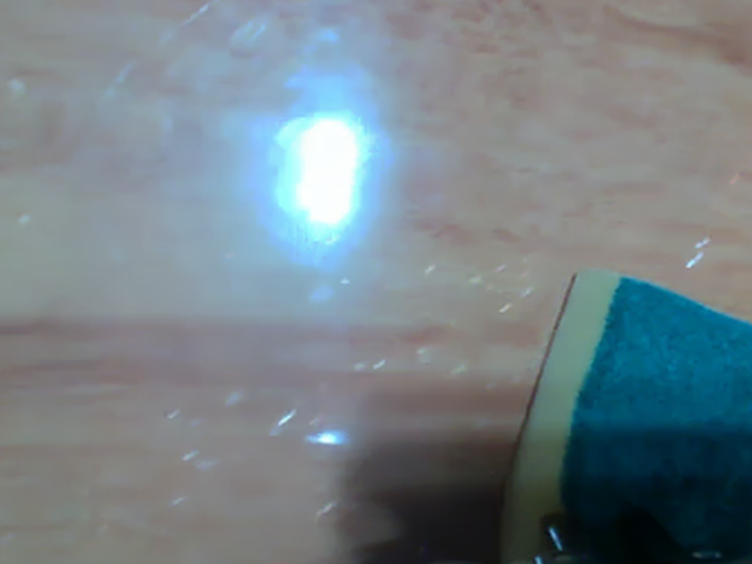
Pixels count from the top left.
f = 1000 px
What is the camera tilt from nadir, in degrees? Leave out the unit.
2
